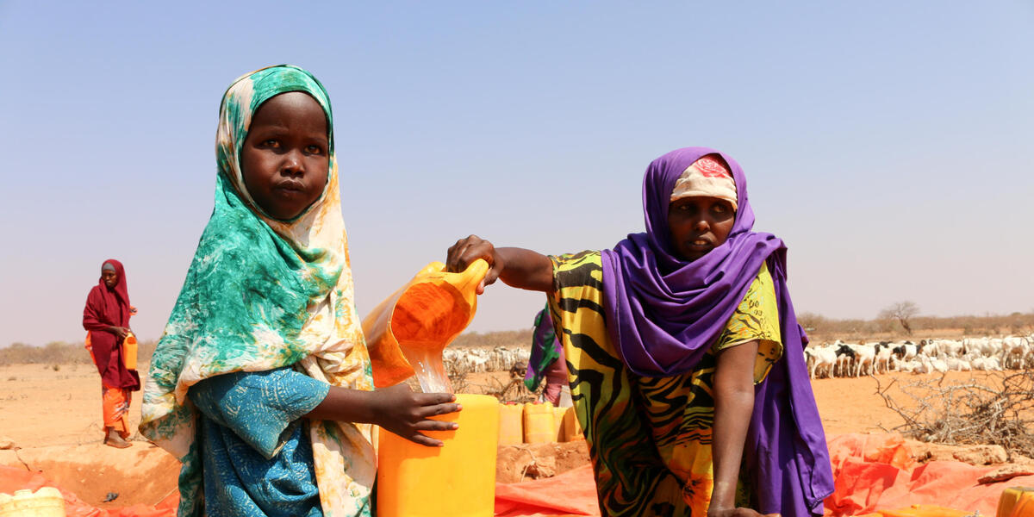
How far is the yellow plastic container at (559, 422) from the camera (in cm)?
839.1
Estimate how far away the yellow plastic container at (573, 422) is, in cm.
808.6
